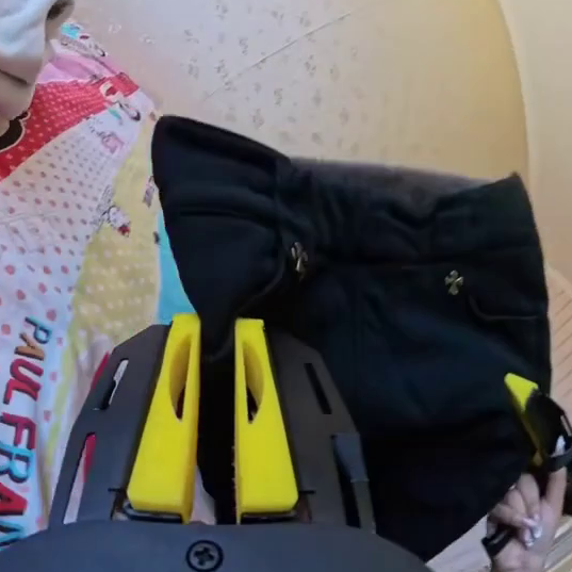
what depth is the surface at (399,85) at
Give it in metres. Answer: 1.771 metres.
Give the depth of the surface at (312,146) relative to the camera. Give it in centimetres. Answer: 185.4 centimetres.
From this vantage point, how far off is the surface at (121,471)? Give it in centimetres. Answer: 5.4 centimetres.
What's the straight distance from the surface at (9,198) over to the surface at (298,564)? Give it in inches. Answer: 14.6 inches.
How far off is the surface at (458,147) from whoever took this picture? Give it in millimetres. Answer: 2165 millimetres.
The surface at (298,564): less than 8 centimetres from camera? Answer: Yes.
